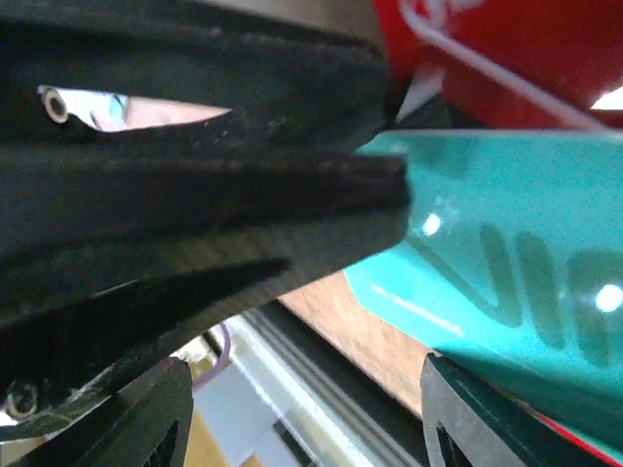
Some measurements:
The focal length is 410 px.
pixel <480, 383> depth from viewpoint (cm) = 7.7
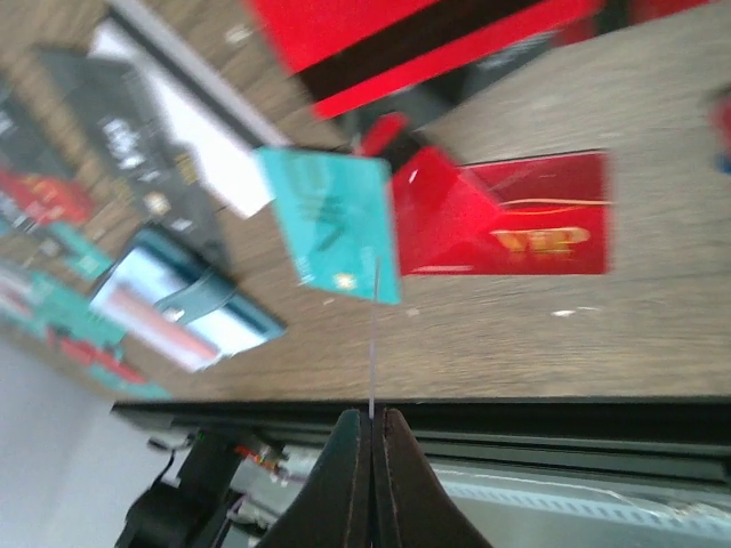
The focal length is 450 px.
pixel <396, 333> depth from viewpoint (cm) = 24.7
